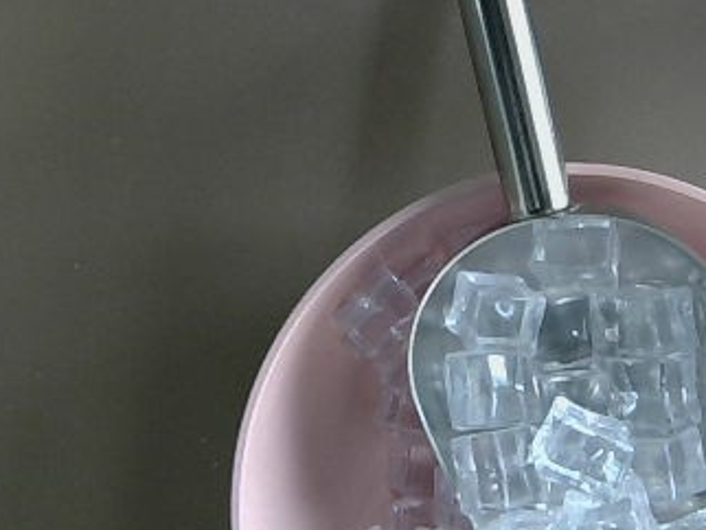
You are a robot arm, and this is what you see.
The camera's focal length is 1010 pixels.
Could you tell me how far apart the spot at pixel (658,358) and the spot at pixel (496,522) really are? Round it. A straight line from the spot at pixel (658,358) to the spot at pixel (496,522) would be 7 cm long.
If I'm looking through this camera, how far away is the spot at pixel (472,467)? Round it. In camera coordinates, the spot at pixel (472,467) has a depth of 30 cm.
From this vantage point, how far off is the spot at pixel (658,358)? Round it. The distance from the camera to the spot at pixel (658,358) is 30 cm.
